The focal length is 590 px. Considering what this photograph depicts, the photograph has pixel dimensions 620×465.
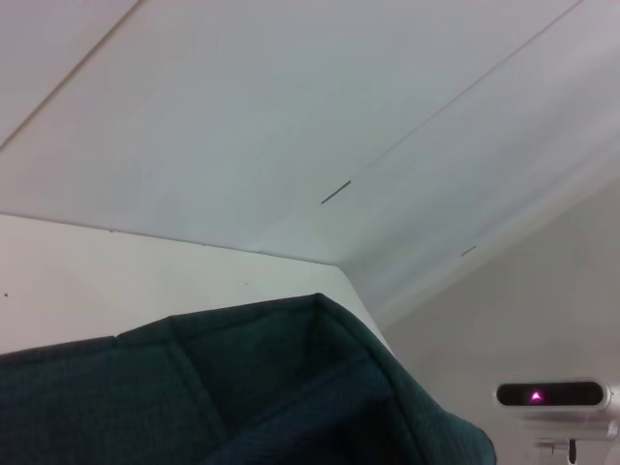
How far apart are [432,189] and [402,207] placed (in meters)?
0.047

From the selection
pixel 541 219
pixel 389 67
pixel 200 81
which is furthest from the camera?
pixel 541 219

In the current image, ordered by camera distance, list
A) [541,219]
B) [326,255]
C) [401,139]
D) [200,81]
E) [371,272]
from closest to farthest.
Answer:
[200,81]
[401,139]
[326,255]
[371,272]
[541,219]

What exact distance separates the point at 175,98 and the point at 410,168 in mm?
367

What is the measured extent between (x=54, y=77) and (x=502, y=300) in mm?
1252

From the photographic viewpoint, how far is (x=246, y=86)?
0.415m

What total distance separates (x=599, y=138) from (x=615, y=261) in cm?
47.6

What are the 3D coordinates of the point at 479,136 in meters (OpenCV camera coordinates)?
(0.209, -0.118, 0.708)

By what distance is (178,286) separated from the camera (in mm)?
544

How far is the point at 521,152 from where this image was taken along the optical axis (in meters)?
0.839

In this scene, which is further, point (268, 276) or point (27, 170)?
point (268, 276)

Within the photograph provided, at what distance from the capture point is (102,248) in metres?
0.486

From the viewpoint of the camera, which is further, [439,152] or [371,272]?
[371,272]

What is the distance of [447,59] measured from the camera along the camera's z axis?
1.683 feet

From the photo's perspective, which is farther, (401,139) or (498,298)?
(498,298)

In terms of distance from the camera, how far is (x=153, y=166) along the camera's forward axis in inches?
17.70

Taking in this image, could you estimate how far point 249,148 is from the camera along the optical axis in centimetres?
49.0

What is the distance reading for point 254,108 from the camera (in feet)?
1.451

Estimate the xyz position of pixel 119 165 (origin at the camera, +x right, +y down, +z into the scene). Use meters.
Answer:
(-0.133, -0.051, 0.430)

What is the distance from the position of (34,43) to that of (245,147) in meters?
0.203

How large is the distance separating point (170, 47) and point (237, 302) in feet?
1.042

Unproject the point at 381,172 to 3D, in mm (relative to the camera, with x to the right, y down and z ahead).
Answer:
(88, -71, 667)

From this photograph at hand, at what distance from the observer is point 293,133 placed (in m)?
0.500
